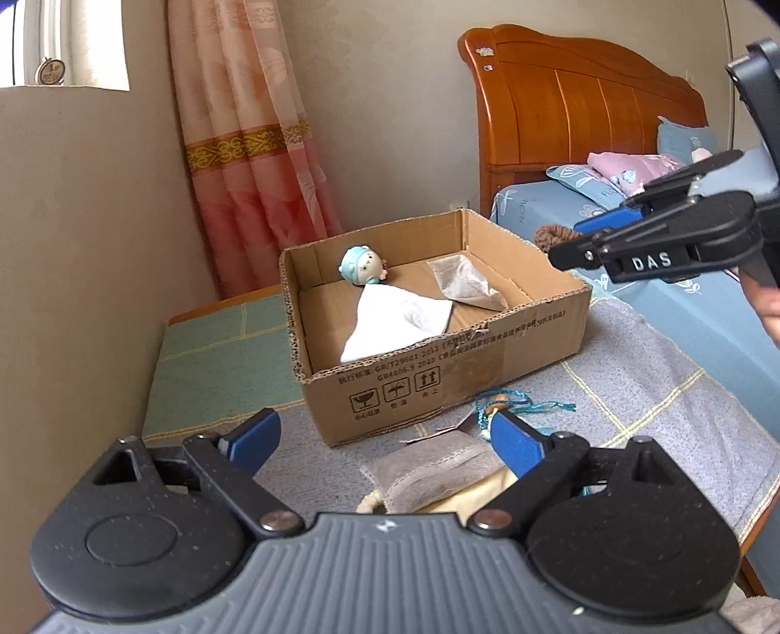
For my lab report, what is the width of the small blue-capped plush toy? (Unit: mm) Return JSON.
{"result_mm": 54}
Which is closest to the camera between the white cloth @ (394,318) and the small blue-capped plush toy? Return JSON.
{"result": "white cloth"}
